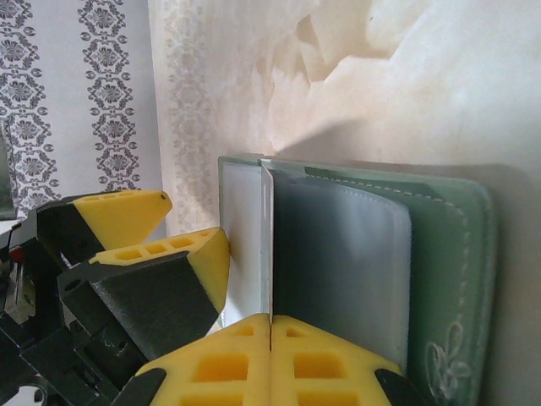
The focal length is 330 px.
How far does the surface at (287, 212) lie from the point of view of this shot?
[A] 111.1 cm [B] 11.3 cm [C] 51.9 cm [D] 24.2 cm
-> B
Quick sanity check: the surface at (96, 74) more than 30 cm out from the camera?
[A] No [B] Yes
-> B
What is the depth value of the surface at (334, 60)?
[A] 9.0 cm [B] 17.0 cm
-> A
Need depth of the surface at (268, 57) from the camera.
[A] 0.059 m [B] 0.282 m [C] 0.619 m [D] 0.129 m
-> D
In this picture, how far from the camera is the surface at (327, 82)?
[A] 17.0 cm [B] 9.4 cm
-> B
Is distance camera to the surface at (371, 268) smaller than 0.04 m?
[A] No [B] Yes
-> A
